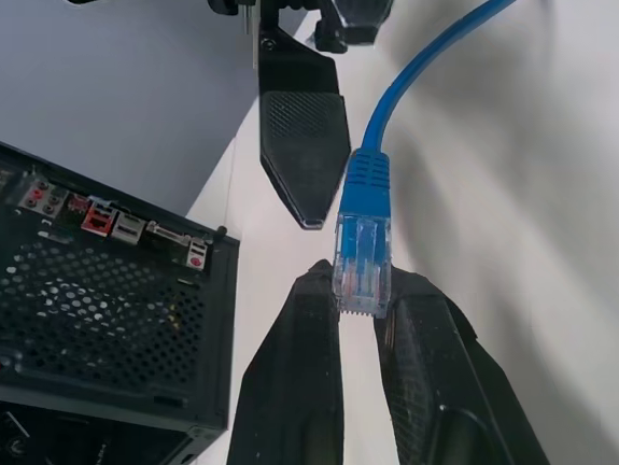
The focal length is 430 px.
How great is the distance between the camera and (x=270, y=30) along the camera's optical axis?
0.463 feet

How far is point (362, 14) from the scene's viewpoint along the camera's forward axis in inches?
2.88

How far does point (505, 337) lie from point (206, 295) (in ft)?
0.83

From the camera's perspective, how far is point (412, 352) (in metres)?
0.07

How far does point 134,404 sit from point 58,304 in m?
0.08

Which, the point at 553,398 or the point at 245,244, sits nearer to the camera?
the point at 553,398

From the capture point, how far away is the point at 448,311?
74 mm

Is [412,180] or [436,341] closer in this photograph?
[436,341]

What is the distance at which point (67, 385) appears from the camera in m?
0.24

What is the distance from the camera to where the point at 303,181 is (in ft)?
0.38

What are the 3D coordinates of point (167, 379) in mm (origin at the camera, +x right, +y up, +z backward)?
(-91, -95, -273)

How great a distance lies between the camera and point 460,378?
61 mm

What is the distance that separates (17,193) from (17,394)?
0.485 ft

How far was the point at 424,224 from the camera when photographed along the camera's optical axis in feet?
0.59

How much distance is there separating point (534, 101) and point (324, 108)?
0.282 ft

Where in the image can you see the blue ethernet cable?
(362, 238)

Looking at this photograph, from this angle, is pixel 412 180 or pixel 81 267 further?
pixel 81 267

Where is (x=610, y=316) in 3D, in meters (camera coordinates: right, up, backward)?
(0.078, -0.022, -0.105)
